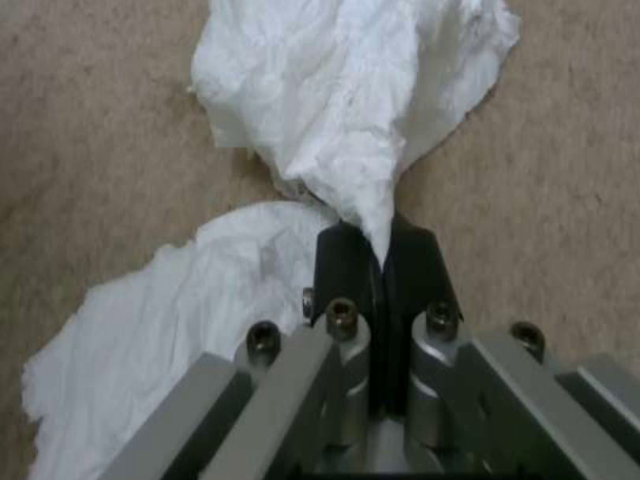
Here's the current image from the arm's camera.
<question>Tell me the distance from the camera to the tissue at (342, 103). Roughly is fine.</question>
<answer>Around 13 centimetres.</answer>
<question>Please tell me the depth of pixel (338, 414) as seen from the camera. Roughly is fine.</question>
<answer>The depth is 10 centimetres.</answer>
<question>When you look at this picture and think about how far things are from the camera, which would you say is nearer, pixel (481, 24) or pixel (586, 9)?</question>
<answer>Looks like pixel (481, 24).</answer>
